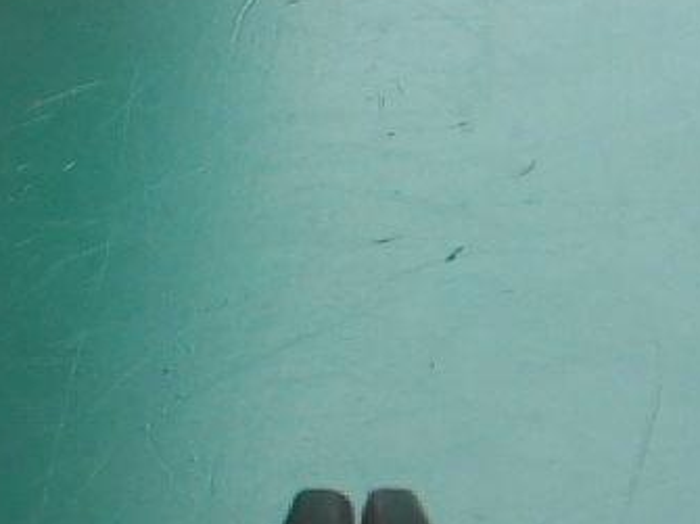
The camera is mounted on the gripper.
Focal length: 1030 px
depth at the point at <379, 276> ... 26.6 cm
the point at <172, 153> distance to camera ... 29.0 cm
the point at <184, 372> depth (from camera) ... 25.8 cm
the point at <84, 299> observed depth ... 26.9 cm
